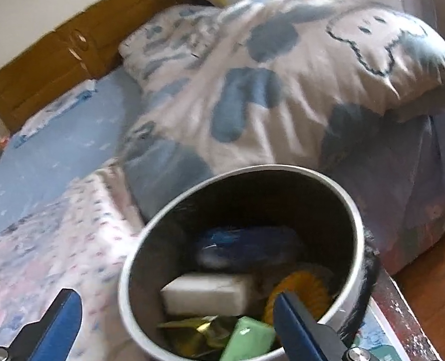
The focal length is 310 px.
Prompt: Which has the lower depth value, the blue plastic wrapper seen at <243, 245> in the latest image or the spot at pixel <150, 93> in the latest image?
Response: The blue plastic wrapper seen at <243, 245> in the latest image.

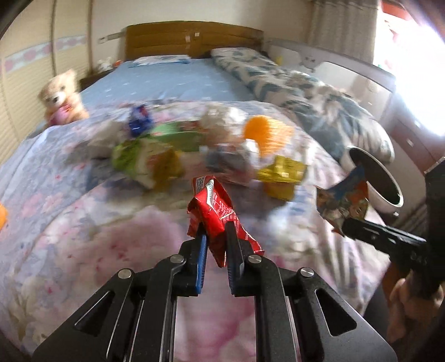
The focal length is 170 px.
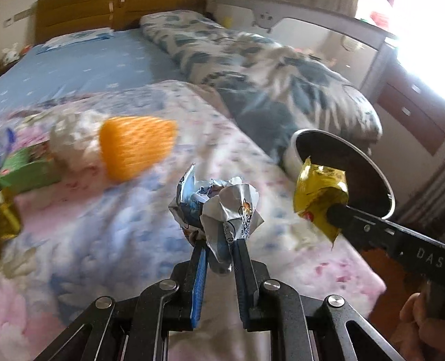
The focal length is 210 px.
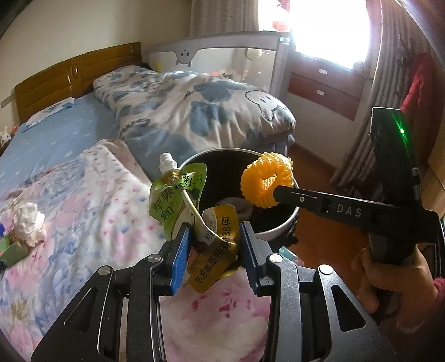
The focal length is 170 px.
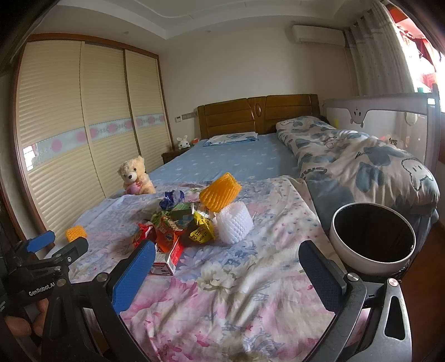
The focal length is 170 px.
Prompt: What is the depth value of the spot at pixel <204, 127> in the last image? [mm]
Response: About 2457 millimetres.

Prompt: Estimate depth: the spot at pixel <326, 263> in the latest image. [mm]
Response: About 72 millimetres.

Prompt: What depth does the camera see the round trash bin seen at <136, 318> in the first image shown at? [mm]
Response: About 217 millimetres.

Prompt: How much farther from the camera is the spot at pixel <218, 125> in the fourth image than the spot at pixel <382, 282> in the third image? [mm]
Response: 240 millimetres.

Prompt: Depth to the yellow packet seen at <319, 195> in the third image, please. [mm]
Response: About 149 millimetres.

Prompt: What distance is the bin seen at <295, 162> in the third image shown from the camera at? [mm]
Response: About 267 millimetres.

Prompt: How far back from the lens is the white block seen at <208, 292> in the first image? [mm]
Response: About 266 millimetres.

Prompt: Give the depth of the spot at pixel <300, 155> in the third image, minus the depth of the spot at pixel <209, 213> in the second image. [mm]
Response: 242 millimetres.

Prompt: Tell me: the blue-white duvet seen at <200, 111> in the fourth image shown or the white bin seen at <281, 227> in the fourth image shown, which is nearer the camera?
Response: The white bin.

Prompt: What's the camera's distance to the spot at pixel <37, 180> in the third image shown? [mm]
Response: About 172 millimetres.

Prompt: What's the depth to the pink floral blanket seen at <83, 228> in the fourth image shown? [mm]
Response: About 196 millimetres.

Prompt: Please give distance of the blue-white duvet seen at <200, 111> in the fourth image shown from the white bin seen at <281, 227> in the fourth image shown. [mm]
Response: About 371 millimetres.

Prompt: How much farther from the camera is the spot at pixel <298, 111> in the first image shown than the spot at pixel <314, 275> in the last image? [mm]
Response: 298 millimetres.

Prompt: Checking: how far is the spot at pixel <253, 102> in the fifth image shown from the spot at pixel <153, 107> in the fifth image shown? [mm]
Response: About 1499 millimetres.

